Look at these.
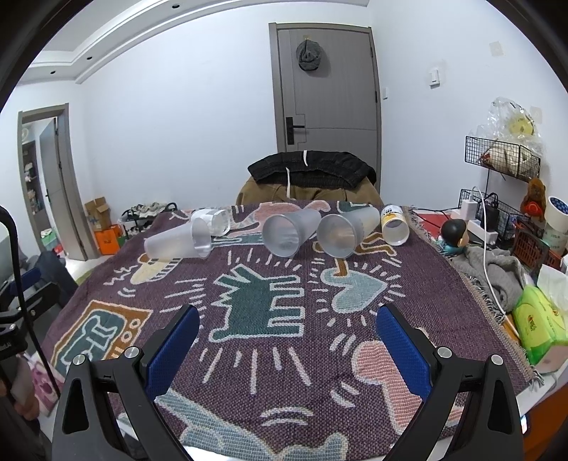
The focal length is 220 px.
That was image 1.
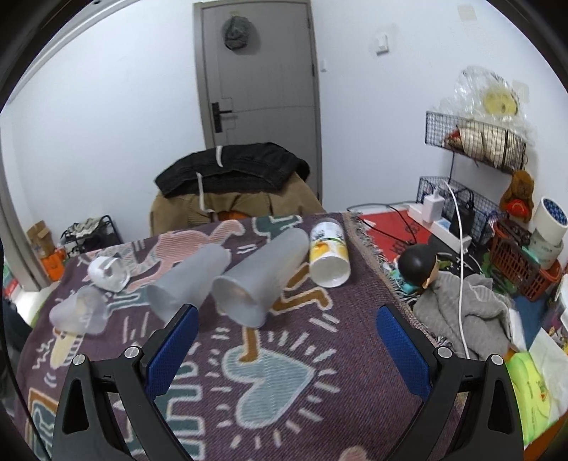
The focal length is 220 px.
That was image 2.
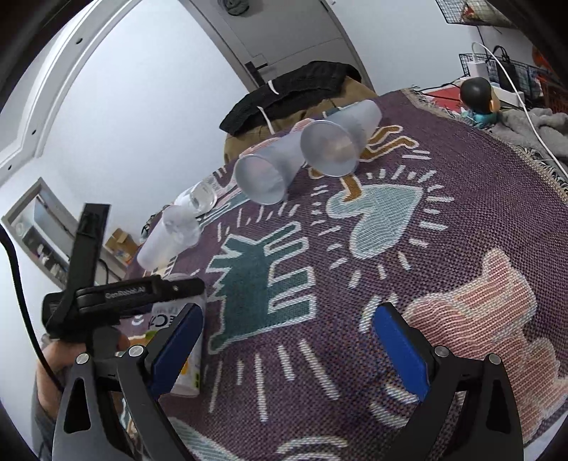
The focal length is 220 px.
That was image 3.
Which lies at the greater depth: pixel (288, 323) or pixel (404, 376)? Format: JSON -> {"result": "pixel (288, 323)"}
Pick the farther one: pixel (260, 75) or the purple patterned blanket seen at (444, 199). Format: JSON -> {"result": "pixel (260, 75)"}
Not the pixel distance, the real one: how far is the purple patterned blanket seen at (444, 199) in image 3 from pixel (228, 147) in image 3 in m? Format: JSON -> {"result_m": 0.693}
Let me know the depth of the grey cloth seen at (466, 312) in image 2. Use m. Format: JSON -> {"result_m": 0.209}
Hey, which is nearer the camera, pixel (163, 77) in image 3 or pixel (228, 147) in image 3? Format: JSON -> {"result": "pixel (228, 147) in image 3"}
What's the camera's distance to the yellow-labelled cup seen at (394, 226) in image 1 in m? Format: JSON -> {"result_m": 0.426}
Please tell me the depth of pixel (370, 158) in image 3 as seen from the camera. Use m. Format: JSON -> {"result_m": 0.282}
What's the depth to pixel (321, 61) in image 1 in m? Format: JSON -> {"result_m": 1.291}
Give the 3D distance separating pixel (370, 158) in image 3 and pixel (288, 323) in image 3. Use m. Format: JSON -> {"result_m": 0.247}
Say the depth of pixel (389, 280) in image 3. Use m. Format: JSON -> {"result_m": 0.154}
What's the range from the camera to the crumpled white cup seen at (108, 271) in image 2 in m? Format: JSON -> {"result_m": 0.321}
